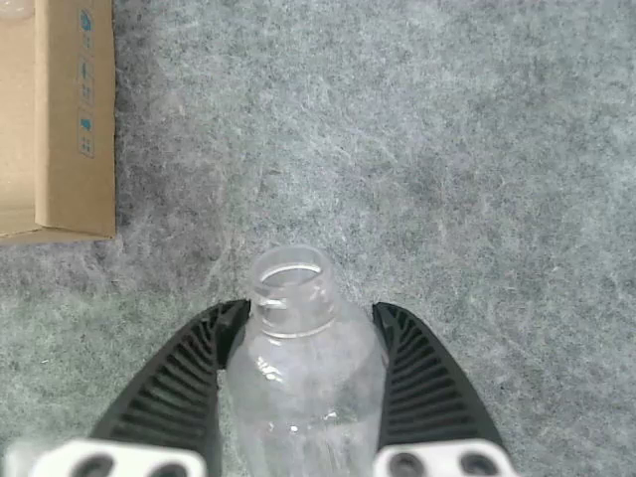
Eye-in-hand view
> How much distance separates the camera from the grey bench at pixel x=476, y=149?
about 21.6 cm
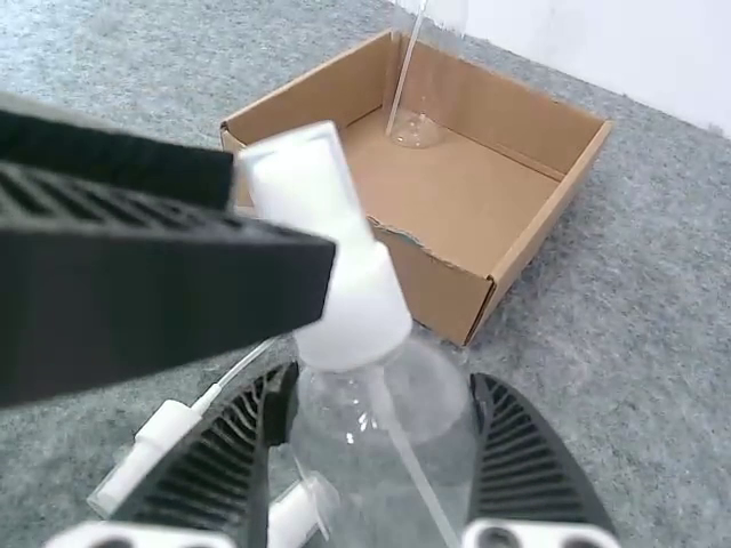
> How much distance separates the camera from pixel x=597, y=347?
about 26.4 cm
